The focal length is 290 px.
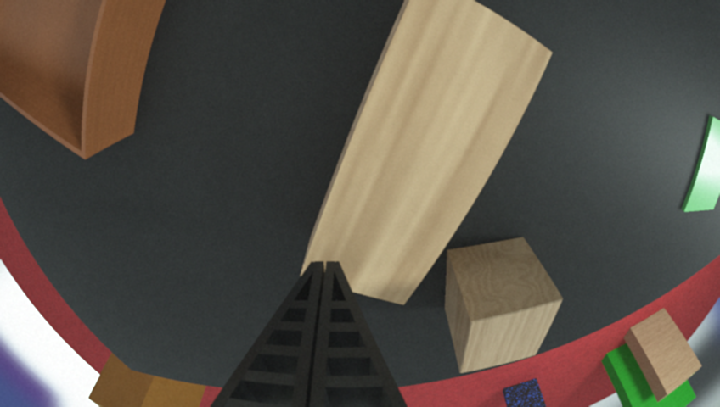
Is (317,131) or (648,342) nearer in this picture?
(317,131)

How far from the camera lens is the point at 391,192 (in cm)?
8.3

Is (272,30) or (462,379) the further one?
(462,379)

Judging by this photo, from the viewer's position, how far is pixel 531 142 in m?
0.10

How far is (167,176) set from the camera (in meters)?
0.11

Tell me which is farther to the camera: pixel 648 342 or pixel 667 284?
pixel 648 342

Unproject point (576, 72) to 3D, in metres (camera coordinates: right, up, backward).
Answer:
(0.085, 0.051, -0.081)

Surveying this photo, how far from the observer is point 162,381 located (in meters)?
0.82

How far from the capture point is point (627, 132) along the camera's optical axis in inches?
3.56

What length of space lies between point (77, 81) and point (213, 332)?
0.567 feet

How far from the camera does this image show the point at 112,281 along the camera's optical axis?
0.15 meters

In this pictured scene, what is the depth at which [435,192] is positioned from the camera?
0.08 metres

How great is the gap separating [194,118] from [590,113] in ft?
0.53

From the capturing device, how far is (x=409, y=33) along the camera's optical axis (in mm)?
61

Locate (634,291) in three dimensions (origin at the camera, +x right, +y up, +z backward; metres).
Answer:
(0.220, -0.070, -0.147)

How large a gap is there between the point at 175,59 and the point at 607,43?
0.563 ft

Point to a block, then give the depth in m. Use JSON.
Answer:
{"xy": [424, 142], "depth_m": 0.075}

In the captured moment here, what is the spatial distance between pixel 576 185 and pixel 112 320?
1.165 ft
